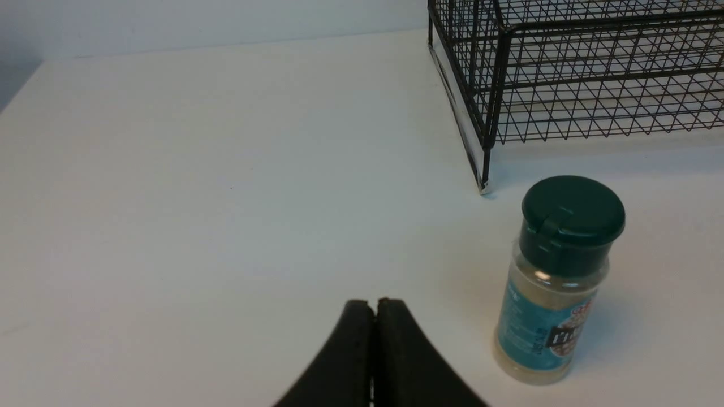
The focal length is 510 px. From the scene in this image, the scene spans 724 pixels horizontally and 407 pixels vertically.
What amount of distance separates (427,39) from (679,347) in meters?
0.397

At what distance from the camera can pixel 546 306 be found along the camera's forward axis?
216 mm

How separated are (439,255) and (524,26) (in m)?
0.142

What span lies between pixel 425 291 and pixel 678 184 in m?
0.209

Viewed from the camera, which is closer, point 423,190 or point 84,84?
point 423,190

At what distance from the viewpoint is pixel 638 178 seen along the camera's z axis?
37.2cm

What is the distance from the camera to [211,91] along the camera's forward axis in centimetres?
49.0

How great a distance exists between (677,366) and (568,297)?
103 mm

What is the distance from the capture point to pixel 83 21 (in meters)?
0.525

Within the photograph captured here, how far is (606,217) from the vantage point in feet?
0.630

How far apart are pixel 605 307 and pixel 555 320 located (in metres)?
0.090

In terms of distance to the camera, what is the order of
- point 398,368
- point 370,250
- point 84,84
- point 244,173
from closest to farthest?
point 398,368, point 370,250, point 244,173, point 84,84

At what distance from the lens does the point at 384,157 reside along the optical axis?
402mm

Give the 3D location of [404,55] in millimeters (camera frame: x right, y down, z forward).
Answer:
(41, -161, 531)

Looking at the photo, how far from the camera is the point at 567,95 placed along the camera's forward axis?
17.93 inches

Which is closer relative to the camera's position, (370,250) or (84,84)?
(370,250)

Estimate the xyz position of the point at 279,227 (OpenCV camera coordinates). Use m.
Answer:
(-0.058, 0.012, 0.348)

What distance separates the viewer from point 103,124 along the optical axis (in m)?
0.453

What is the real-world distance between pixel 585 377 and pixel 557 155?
0.626 ft

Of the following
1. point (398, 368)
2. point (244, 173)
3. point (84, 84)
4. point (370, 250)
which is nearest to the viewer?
point (398, 368)

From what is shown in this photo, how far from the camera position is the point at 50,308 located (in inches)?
11.97

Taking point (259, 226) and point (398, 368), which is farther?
point (259, 226)

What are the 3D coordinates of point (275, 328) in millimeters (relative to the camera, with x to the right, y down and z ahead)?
(-50, 67, 288)
